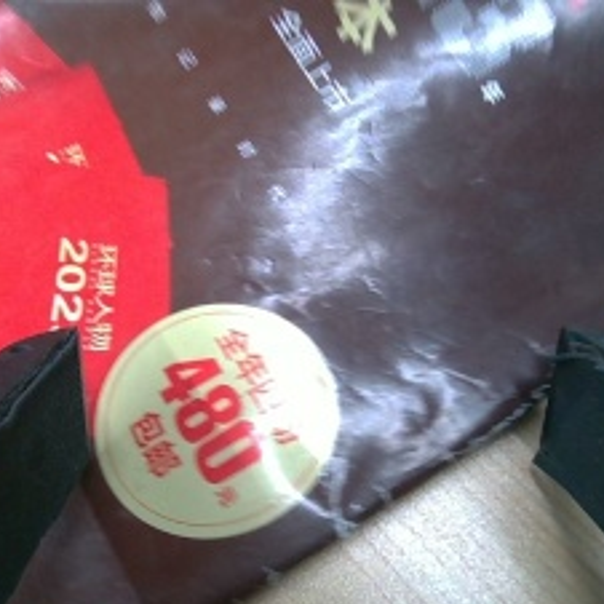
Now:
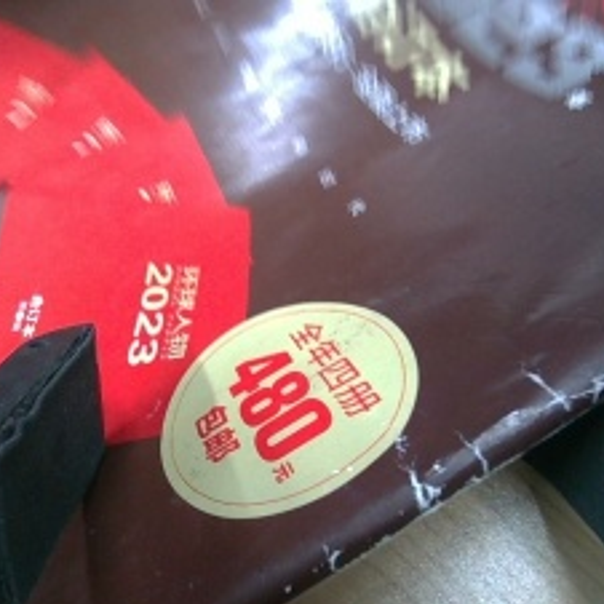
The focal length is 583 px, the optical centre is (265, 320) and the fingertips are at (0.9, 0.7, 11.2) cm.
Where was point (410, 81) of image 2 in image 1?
[334, 17]
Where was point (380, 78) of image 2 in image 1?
[302, 30]
